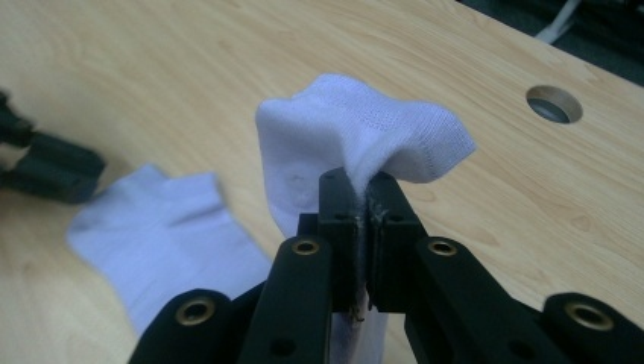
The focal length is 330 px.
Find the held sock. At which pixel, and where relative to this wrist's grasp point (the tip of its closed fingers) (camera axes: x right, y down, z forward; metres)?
(357, 129), offset (0.003, -0.024, -0.002)

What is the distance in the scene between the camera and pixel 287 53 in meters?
0.33

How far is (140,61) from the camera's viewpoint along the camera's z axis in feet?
1.02

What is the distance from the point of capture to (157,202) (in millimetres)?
224

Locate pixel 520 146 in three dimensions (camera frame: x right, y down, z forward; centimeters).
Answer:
(16.6, -2.9, 27.4)

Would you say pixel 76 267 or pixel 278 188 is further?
pixel 76 267

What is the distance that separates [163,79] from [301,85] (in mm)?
125

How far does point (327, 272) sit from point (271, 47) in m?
0.31

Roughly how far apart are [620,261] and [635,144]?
12.4 cm

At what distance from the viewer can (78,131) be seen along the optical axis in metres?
0.26

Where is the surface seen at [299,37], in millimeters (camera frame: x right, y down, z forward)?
(-22, -150, 341)

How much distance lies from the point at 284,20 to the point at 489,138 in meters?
0.24

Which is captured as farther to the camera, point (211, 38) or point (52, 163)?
point (211, 38)

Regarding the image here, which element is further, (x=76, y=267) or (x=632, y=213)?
(x=632, y=213)

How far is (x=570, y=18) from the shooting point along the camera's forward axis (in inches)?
52.84

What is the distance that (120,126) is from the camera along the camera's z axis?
266 mm

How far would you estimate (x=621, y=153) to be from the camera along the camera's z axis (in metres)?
0.28

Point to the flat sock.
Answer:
(166, 228)

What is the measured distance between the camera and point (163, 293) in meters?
0.20
